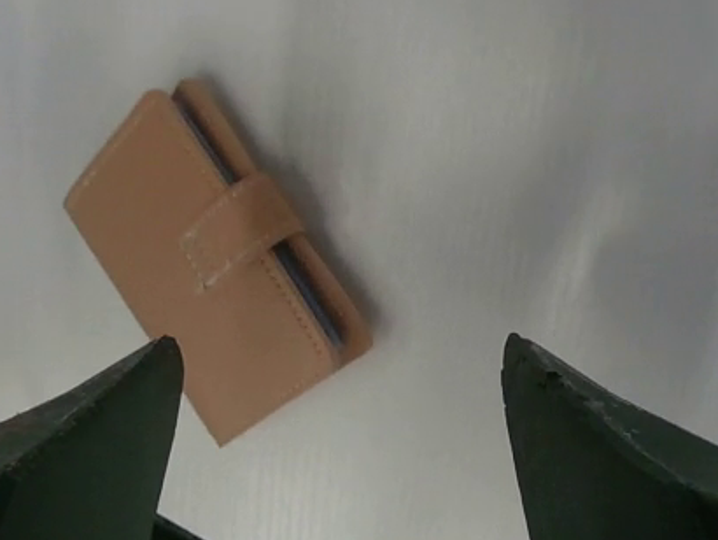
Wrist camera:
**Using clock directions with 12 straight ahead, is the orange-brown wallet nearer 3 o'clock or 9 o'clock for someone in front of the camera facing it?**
3 o'clock

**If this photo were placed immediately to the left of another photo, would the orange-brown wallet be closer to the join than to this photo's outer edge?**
no

